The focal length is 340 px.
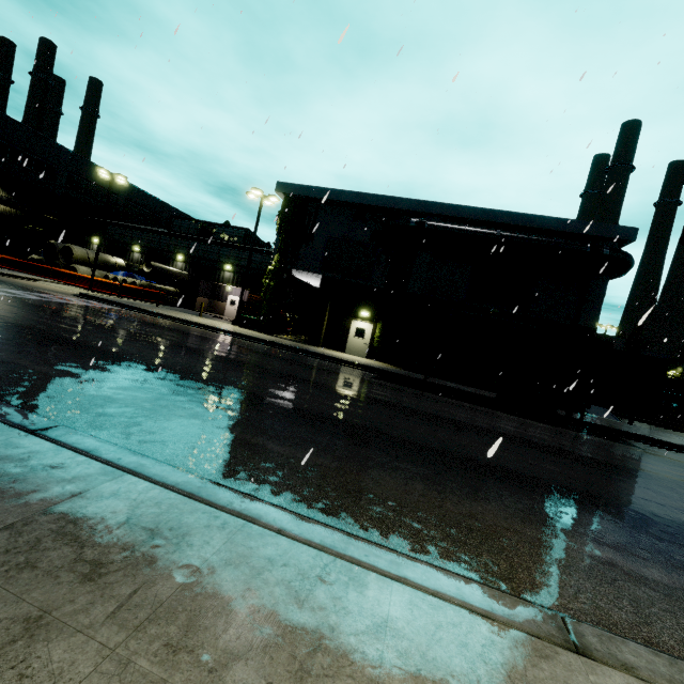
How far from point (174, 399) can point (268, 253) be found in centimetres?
3074

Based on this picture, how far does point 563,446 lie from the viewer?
34.2 feet

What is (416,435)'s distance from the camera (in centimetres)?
778

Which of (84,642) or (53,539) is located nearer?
(84,642)

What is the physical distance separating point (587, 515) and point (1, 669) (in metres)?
6.74

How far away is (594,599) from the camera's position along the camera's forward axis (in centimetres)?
333

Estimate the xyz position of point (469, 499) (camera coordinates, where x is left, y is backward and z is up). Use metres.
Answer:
(-1.86, -4.97, -2.29)

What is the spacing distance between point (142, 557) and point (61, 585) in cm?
42

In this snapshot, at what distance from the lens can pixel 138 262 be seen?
128 feet

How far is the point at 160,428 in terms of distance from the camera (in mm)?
4992

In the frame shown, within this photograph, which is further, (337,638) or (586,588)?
(586,588)

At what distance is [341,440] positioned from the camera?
6246 mm

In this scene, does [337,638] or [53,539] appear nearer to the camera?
[337,638]

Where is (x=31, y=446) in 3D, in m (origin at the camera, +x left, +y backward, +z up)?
(2.95, -3.25, -0.99)

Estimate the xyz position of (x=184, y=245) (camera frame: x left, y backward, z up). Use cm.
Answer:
(1740, -3775, 1068)

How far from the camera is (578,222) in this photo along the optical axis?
63.6 ft

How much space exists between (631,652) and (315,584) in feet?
7.30

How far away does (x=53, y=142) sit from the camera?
128 ft

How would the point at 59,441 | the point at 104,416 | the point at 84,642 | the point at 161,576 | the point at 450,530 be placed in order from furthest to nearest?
the point at 104,416
the point at 450,530
the point at 59,441
the point at 161,576
the point at 84,642

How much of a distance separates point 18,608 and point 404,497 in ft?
12.5

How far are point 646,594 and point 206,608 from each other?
445 centimetres

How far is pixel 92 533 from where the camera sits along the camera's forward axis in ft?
7.70

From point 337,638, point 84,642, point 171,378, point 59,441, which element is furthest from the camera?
point 171,378
